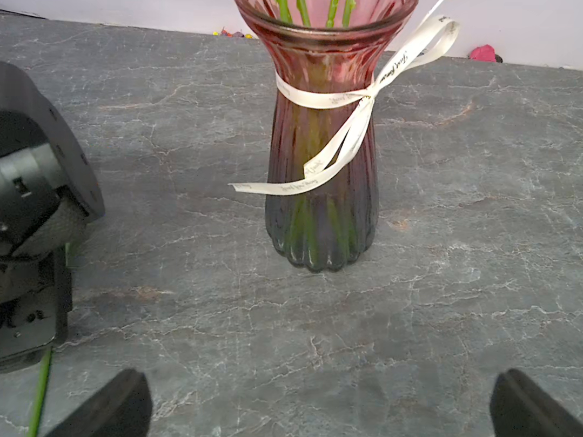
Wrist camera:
Query: Where is the cream ribbon relative to my fingertips, in my own frame, in millimeters?
Result: right 59, then up 63, then forward 158
Query: How much approach distance remains between the fingertips and the pink vase, in millimeters? Just the number.
Result: 180
